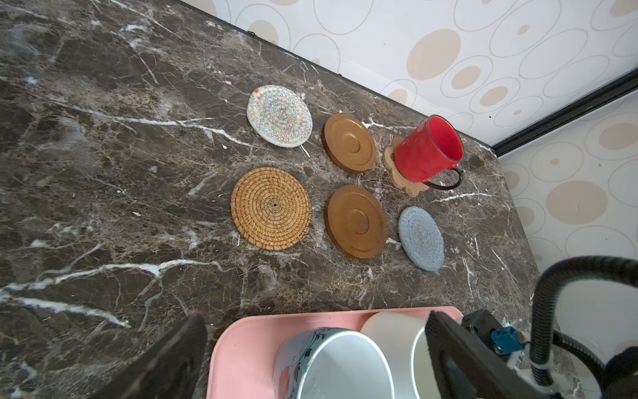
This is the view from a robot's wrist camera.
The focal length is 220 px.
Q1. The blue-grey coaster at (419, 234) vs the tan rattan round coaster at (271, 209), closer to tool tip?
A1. The tan rattan round coaster is closer.

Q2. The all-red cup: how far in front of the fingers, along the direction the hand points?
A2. 29.7 cm in the pointing direction.

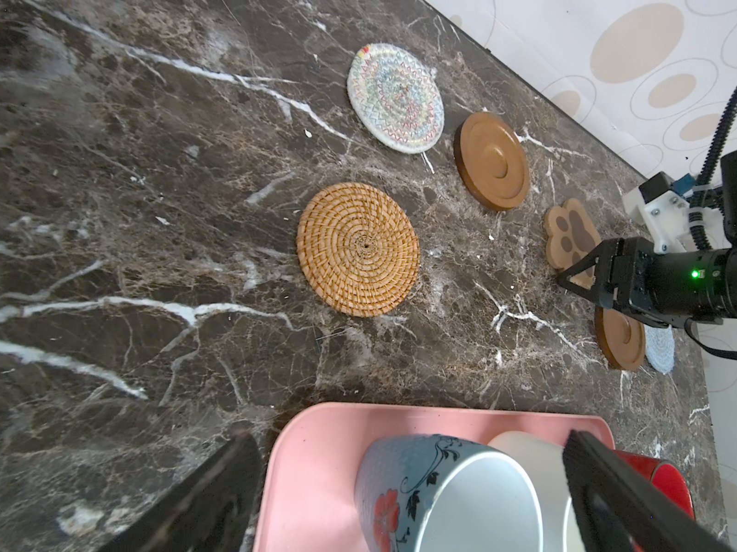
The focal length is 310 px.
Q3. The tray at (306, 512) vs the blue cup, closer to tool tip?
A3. The blue cup is closer.

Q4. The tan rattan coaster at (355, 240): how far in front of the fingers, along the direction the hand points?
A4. 17.8 cm in the pointing direction.

